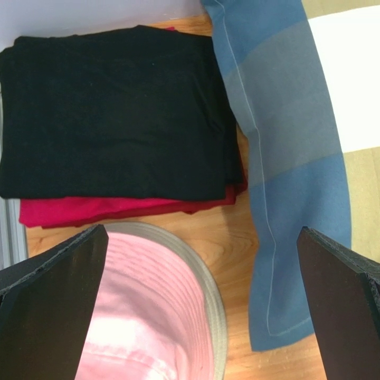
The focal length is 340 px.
Give me the fingertip distance to the pink hat seen at column 147, row 309. (Unit: cm) Number only.
17.5
